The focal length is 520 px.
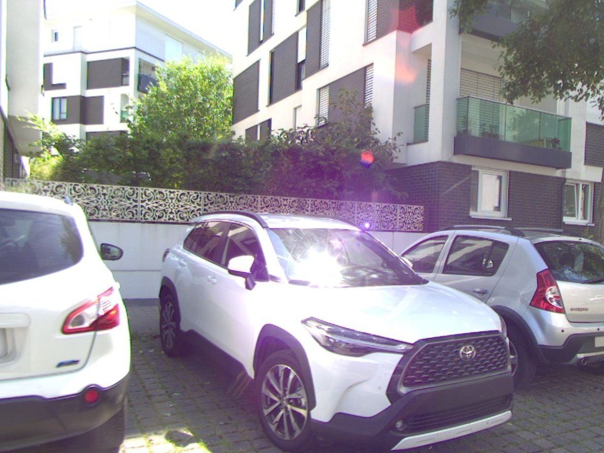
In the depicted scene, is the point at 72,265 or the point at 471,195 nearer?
the point at 72,265

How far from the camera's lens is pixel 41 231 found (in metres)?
3.04

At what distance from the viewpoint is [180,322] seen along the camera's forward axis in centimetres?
543

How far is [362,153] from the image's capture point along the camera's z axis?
1281 centimetres

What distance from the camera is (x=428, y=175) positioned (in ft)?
42.2

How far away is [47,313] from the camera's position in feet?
9.12

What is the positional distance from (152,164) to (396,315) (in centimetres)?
793

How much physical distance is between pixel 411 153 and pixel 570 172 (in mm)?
5094

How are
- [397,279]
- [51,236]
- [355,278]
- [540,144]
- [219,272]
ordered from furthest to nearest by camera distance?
[540,144]
[219,272]
[397,279]
[355,278]
[51,236]

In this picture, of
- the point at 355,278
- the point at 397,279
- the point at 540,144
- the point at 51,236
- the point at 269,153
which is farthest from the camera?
the point at 540,144

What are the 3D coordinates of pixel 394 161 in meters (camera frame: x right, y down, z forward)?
(2.55, -1.68, 14.15)

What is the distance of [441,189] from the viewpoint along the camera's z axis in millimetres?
12661

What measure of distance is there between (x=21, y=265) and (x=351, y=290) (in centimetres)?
210

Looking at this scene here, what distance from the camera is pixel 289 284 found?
382 centimetres

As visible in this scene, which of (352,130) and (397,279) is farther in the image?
(352,130)

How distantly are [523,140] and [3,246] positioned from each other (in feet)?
41.7

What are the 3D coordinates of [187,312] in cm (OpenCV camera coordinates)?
(-114, 84, 532)

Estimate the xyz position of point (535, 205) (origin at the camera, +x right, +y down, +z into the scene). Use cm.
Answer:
(652, -56, 1417)

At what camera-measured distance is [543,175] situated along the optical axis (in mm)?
14249

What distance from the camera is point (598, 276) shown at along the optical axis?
494cm

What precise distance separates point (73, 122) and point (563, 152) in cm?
4188

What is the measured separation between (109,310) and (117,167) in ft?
25.2
